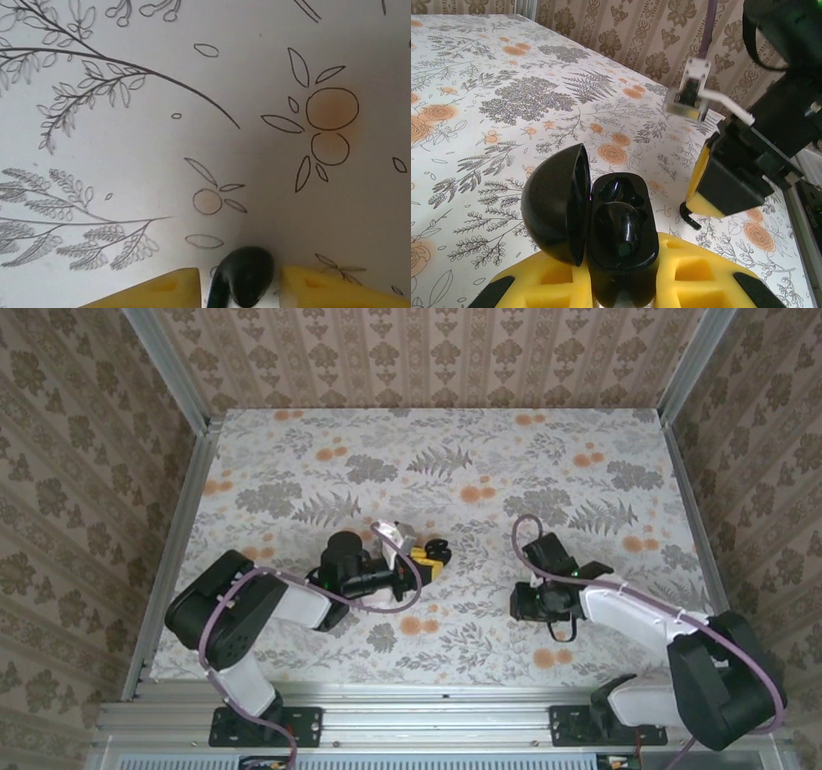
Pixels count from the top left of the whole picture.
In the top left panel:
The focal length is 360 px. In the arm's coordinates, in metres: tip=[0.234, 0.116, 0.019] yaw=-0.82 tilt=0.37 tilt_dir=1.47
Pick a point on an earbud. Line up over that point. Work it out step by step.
Earbud: pixel (242, 275)
Going straight down, the gripper lands at: (240, 282)
Offset right in the picture ≈ 0.001 m
Offset up in the picture ≈ 0.002 m
Picture right, in the arm's axes = (cos(yaw), sin(yaw)) = (cos(-0.82), sin(-0.82)) = (0.682, -0.731)
Picture up, in the arm's axes = (-sin(yaw), cos(yaw)) = (0.731, 0.682)
Move = offset right · picture right + offset up · picture up = 0.001 · (0.682, -0.731) + 0.002 · (0.731, 0.682) = (0.002, 0.001) m
New position = tip + move = (0.234, 0.116) + (0.002, 0.001) = (0.236, 0.117) m
Distance to move = √(0.002² + 0.001²) = 0.002 m
Lined up before the move (within 0.02 m)? 0.002 < 0.02, so yes
